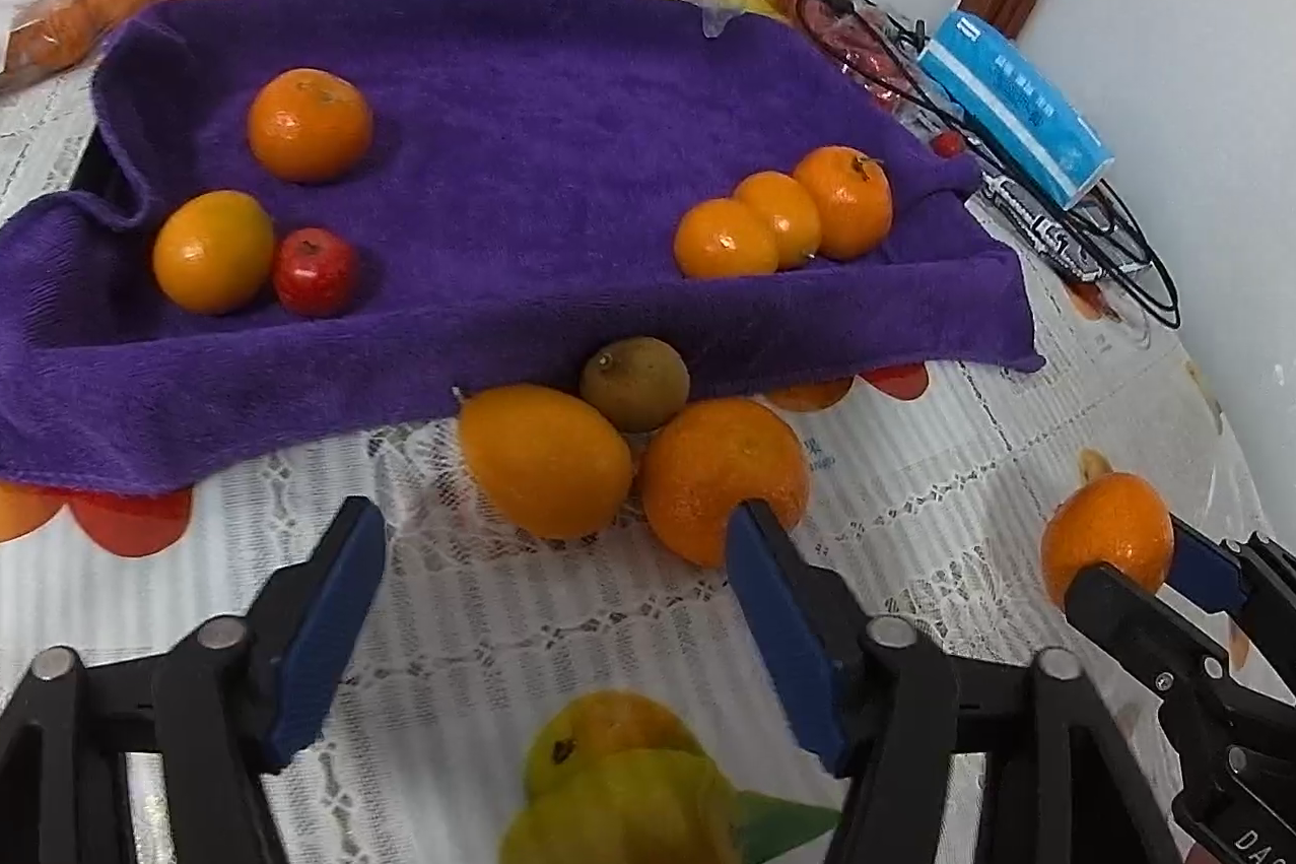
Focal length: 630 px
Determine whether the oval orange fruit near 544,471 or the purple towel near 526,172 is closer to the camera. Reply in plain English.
Between the oval orange fruit near 544,471 and the purple towel near 526,172, the one that comes first in depth is the oval orange fruit.

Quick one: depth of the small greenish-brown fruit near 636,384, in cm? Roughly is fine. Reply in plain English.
The small greenish-brown fruit near 636,384 lies at roughly 14 cm from the camera.

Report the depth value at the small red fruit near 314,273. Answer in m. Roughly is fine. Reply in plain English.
In this image, the depth of the small red fruit near 314,273 is roughly 0.15 m.

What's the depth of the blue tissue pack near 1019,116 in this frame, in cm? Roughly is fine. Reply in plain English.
The blue tissue pack near 1019,116 appears at a camera distance of 32 cm.

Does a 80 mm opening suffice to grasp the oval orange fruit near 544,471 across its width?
yes

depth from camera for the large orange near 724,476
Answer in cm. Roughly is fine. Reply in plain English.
The large orange near 724,476 appears at a camera distance of 13 cm.

